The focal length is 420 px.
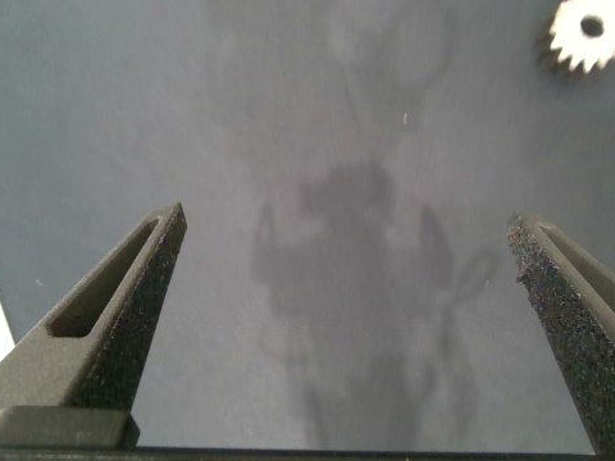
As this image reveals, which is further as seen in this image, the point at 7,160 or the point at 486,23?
the point at 7,160

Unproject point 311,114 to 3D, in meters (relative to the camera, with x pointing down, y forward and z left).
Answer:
(-0.076, 0.273, -0.003)

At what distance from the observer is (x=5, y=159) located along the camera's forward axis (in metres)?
0.294

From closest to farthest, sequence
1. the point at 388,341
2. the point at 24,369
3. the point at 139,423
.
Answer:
the point at 24,369
the point at 388,341
the point at 139,423

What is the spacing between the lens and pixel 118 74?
10.97 inches

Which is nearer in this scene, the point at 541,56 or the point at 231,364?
the point at 541,56

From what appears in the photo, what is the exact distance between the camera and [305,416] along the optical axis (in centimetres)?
30.7

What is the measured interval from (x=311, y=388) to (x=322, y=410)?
19 millimetres

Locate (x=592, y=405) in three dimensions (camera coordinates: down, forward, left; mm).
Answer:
(36, 84, -59)

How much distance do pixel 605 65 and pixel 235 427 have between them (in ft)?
1.154

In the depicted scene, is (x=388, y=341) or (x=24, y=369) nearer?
(x=24, y=369)

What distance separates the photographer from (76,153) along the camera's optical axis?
290mm

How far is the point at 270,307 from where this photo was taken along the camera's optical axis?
0.974 feet

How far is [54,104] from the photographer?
28.5cm

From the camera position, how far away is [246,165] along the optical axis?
28.2cm

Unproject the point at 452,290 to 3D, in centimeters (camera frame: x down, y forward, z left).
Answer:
(4.1, 28.3, -10.0)

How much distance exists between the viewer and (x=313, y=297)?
0.961ft

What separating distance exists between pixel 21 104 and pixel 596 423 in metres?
0.352

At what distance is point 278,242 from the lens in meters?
0.289

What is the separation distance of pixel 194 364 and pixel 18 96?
0.225 meters

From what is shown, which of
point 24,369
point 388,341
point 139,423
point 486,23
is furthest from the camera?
point 139,423

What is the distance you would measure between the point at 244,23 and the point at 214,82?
0.042 meters

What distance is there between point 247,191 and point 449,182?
13.4 cm
